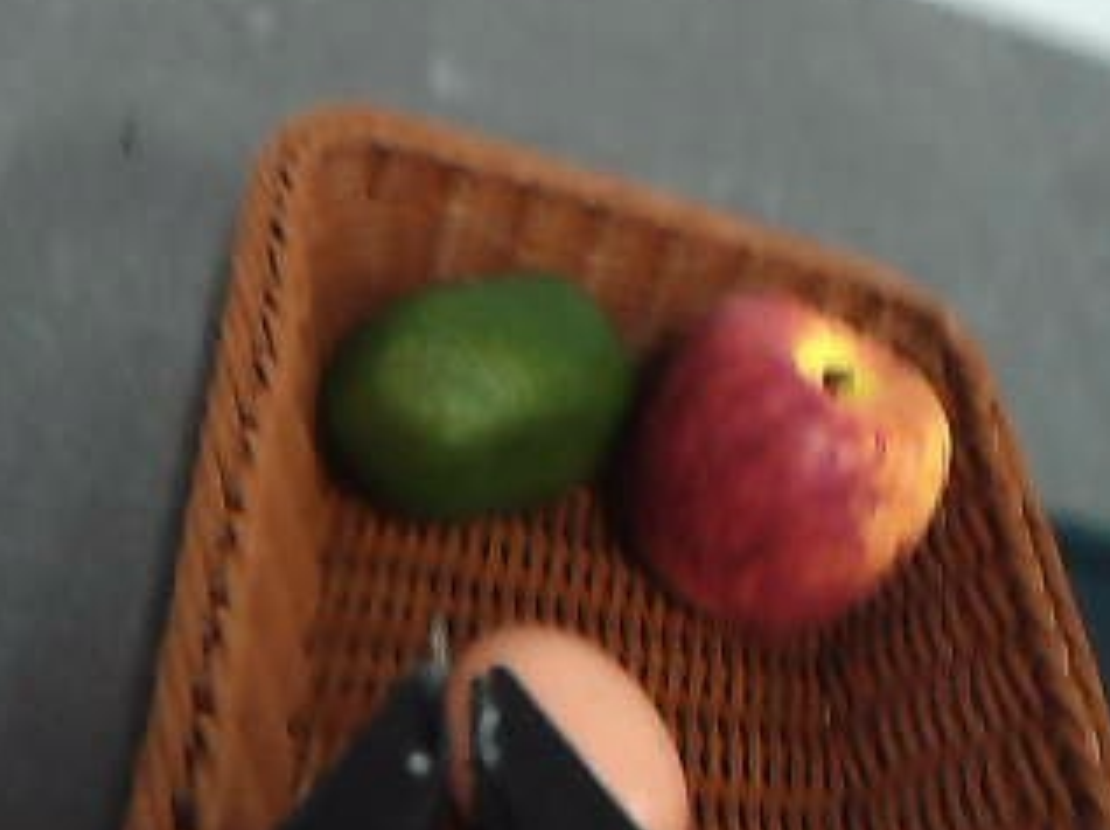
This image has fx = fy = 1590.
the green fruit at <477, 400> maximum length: 3 in
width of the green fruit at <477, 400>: 2 in
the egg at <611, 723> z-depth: 12 in
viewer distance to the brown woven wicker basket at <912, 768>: 14 in
